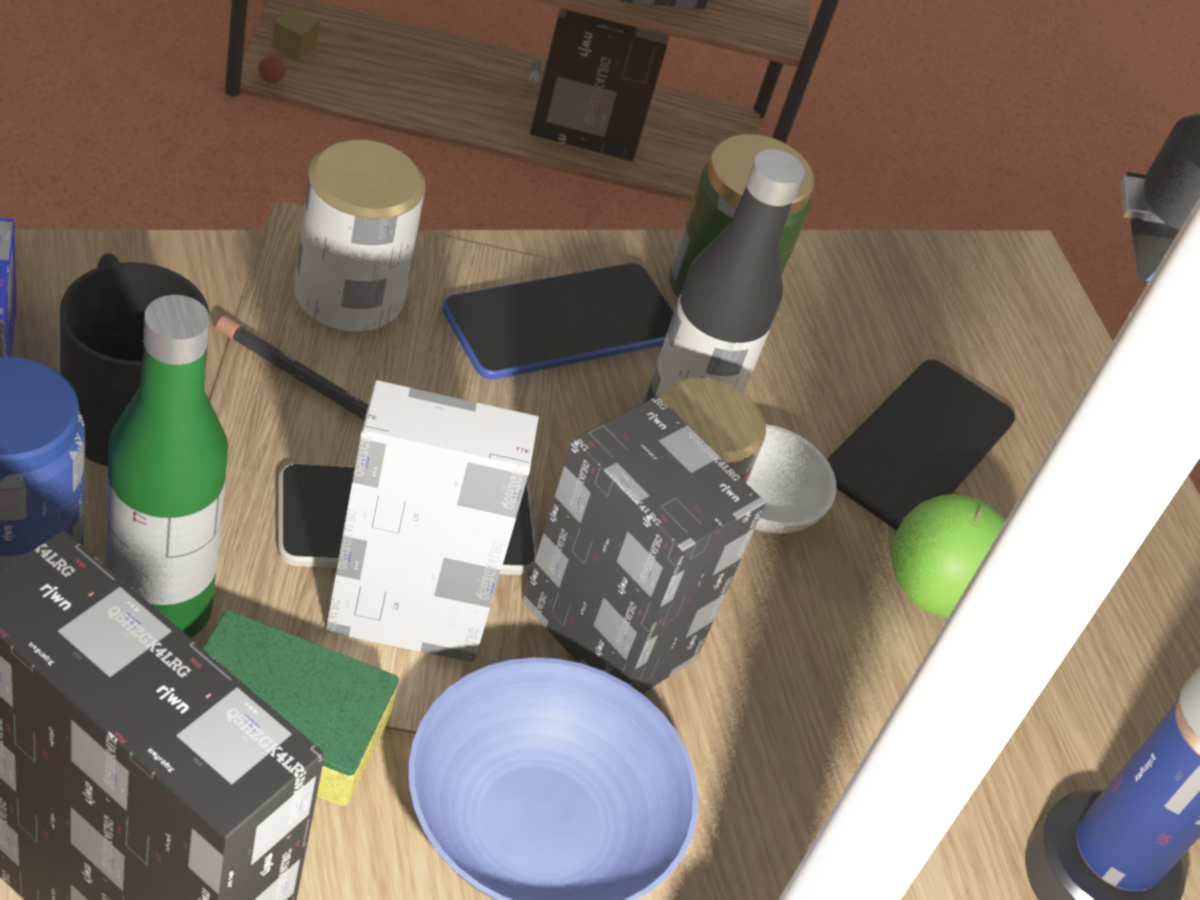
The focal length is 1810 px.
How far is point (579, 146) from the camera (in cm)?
265.6
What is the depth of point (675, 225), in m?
2.606
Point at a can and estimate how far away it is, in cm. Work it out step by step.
Location: (358, 235)
Endpoints: (347, 331), (371, 141)
Apparent size = √((371 - 347)² + (331 - 141)²) = 192 px
Physical size ≈ 12.6 cm
Depth = focal length · physical size / apparent size = 1810 · 12.6 / 192 = 118.8 cm
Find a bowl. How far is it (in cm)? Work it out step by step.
Location: (553, 783)
Endpoints: (409, 779), (695, 779)
Apparent size = 695 - 409 = 286 px
Physical size ≈ 15.5 cm
Depth = focal length · physical size / apparent size = 1810 · 15.5 / 286 = 98.1 cm
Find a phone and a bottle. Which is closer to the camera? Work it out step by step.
Phone: pixel (919, 442), depth ≈ 124.4 cm
Bottle: pixel (733, 285), depth ≈ 108.5 cm
Compare the depths: 108.5 < 124.4
Closer: bottle
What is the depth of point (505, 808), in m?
0.986
